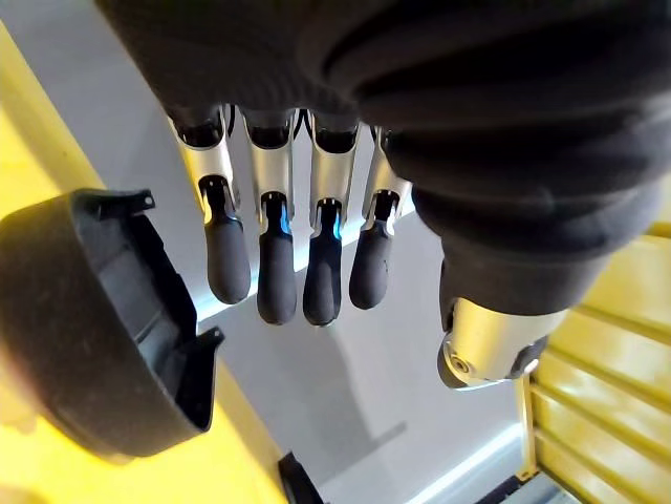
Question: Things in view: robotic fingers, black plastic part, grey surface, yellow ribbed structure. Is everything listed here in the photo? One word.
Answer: Yes

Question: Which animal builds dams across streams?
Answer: Beavers build dams across streams using branches and mud.

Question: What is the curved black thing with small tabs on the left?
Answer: It looks like a hollow black plastic part, perhaps a cover or shell.

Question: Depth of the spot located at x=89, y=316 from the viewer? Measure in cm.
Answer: 9.7 centimeters

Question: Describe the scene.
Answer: A black and silver robotic hand reaches down over a smooth grey surface, its fingers pointing toward the bottom of the view. A hollow black plastic piece is at the left, and there are bright yellow structures on both sides. Strips of bright light show on the grey surface.

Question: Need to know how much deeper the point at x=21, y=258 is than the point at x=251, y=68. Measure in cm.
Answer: 2.9 centimeters

